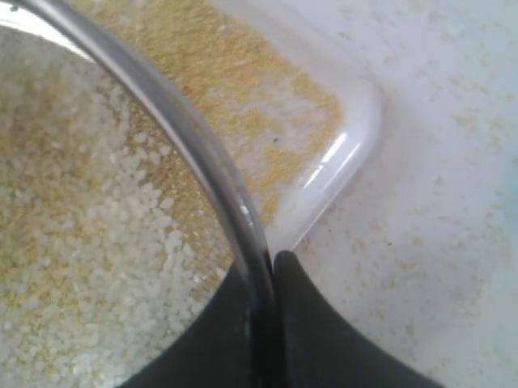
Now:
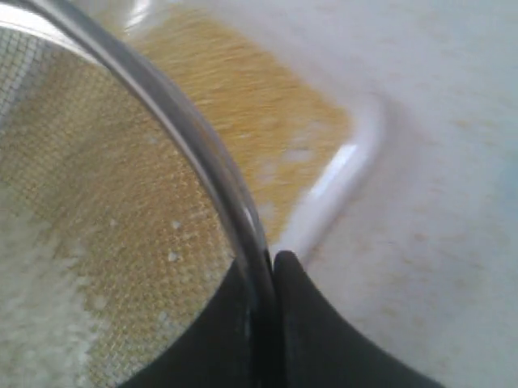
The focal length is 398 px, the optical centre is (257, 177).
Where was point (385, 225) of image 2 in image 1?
[378, 226]
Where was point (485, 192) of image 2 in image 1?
[488, 199]
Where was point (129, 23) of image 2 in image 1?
out of view
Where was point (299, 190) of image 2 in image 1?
[289, 181]
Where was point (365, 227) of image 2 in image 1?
[357, 226]
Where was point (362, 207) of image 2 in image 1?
[355, 205]
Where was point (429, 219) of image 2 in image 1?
[426, 223]
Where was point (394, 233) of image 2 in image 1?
[387, 235]
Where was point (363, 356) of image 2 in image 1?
on the gripper
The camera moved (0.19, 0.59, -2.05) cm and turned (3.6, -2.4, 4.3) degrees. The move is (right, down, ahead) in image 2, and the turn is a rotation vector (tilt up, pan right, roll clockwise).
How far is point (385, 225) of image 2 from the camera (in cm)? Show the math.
Same point in image 1: (378, 226)
Lens distortion: small
Corrected for the turn = (378, 226) rotated by (-3.6, 2.4, -4.3) degrees = (402, 242)
Disparity in x = 402 - 385 = 17 px
Pixels from centre = 402 - 257 = 145 px
Depth = (focal length · move right - pixels from centre · move ahead) / disparity = (398 · 0.19 - 145 · (-2.05)) / 17 = (75.62 - (-297.25)) / 17 = 372.87 / 17 = 21.9 cm
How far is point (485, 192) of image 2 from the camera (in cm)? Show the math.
Same point in image 1: (488, 199)
Lens distortion: small
Corrected for the turn = (488, 199) rotated by (-3.6, 2.4, -4.3) degrees = (514, 206)
Disparity in x = 514 - 485 = 29 px
Pixels from centre = 514 - 257 = 257 px
Depth = (focal length · move right - pixels from centre · move ahead) / disparity = (398 · 0.19 - 257 · (-2.05)) / 29 = (75.62 - (-526.85)) / 29 = 602.47 / 29 = 20.8 cm
